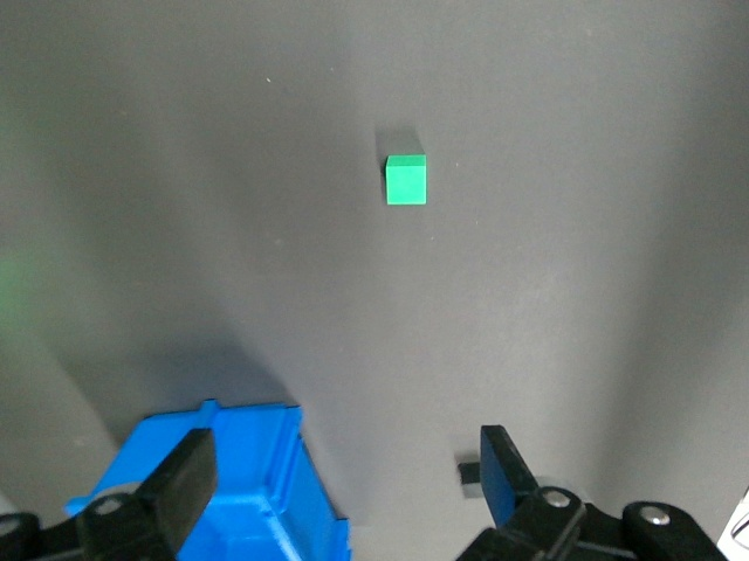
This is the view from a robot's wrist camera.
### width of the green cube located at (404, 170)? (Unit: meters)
around 0.035 meters

